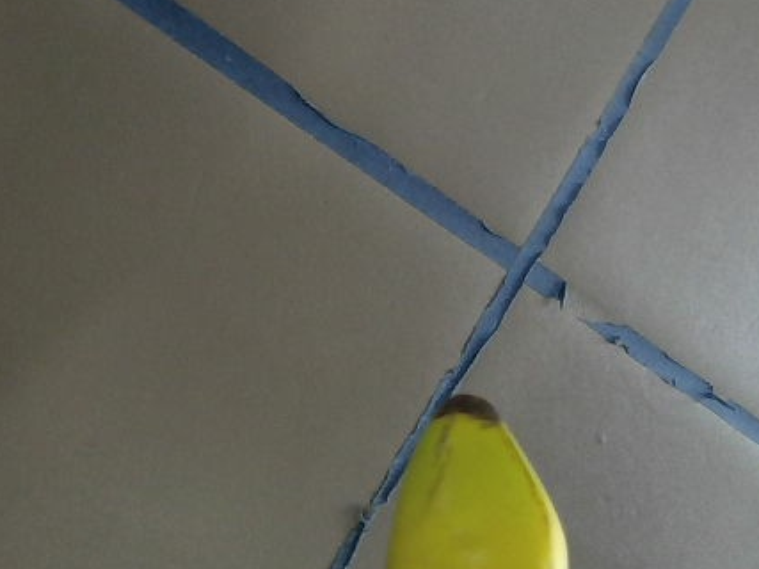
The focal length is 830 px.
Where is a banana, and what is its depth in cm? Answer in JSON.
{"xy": [477, 543], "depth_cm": 15.2}
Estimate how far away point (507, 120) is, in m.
0.308
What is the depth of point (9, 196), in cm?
23.8
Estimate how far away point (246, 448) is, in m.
0.281
